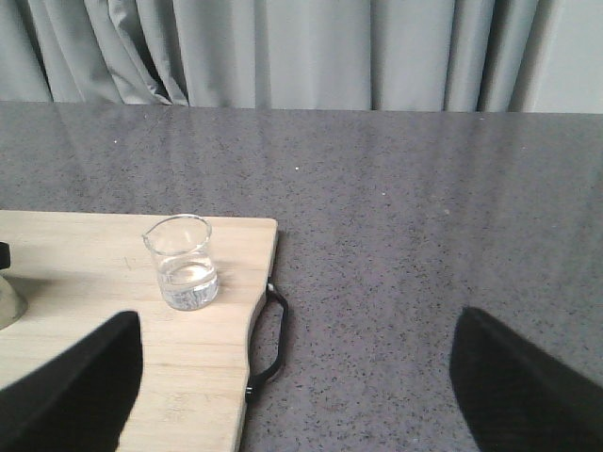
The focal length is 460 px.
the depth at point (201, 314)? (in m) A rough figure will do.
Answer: 0.35 m
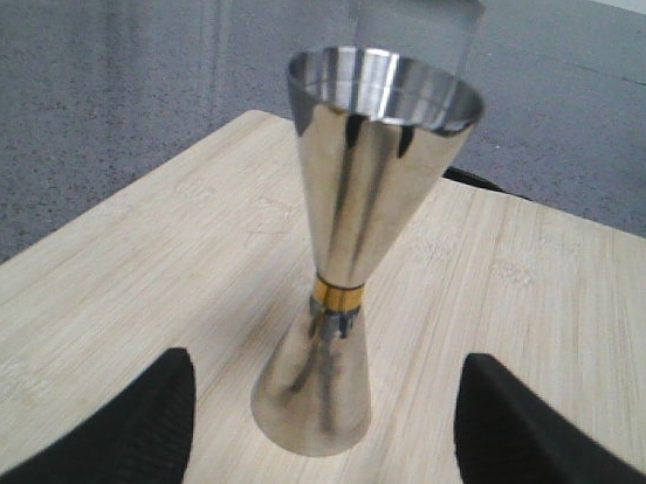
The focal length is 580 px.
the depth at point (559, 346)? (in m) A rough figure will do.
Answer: 0.25 m
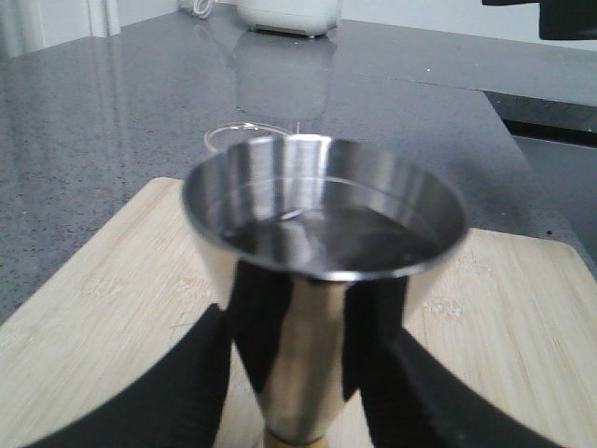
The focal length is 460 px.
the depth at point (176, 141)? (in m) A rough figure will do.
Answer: 0.43 m
